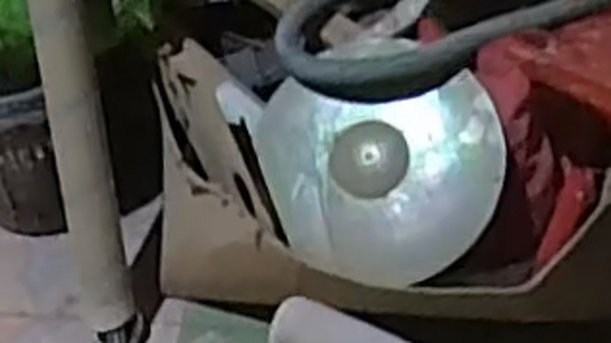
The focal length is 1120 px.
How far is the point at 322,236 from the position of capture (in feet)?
4.223

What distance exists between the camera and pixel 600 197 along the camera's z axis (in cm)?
130.1

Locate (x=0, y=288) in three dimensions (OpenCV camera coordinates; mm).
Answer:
(-409, 157, 1476)

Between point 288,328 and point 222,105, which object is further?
point 222,105

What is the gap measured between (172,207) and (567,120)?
479 mm

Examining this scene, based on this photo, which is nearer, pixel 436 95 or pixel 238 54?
pixel 436 95

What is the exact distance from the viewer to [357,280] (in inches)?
49.88

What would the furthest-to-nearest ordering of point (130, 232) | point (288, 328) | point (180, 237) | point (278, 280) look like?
1. point (130, 232)
2. point (180, 237)
3. point (278, 280)
4. point (288, 328)

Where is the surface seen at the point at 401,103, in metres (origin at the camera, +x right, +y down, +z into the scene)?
(0.108, -0.078, 1.296)

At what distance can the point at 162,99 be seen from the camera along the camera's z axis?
4.527 feet

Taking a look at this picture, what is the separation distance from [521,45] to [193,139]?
392mm

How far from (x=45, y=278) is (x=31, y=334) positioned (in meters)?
0.091

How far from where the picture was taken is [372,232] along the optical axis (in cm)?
126.9

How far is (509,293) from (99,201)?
1.596 ft

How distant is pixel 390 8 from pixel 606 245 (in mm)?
402

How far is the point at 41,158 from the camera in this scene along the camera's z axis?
1405 millimetres

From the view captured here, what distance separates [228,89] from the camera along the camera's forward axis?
53.85 inches

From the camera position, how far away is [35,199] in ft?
4.758

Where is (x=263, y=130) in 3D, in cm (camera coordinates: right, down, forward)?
(-5.1, -4.9, 133.8)

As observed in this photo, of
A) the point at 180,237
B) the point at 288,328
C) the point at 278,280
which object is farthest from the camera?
the point at 180,237

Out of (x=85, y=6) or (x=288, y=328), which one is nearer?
(x=288, y=328)

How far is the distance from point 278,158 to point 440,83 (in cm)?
20.5

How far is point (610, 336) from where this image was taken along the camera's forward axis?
1305 millimetres
